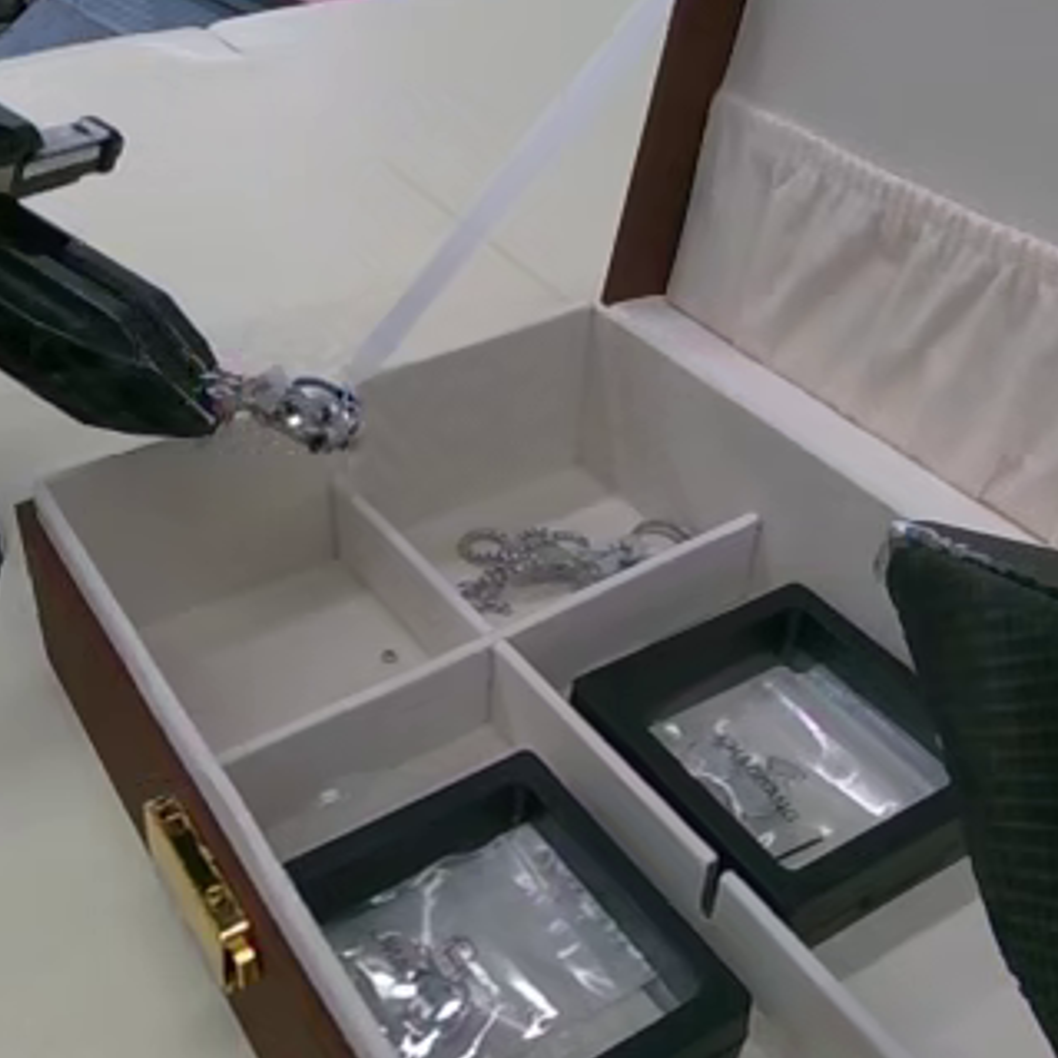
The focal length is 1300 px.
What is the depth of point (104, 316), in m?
0.275
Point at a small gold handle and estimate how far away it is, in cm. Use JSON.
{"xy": [210, 910], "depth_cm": 21.4}
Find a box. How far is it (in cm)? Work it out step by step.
Pixel: (830, 817)
Opposite edges: (686, 631), (927, 877)
Span in the image = sqrt((927 - 686)**2 + (877 - 631)**2) = 344 px
Actual span ~ 6.9 cm
Depth = focal length * actual span / span in the image = 1300 * 6.9 / 344 = 26.1 cm
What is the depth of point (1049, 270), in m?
0.264
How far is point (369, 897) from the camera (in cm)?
25.2
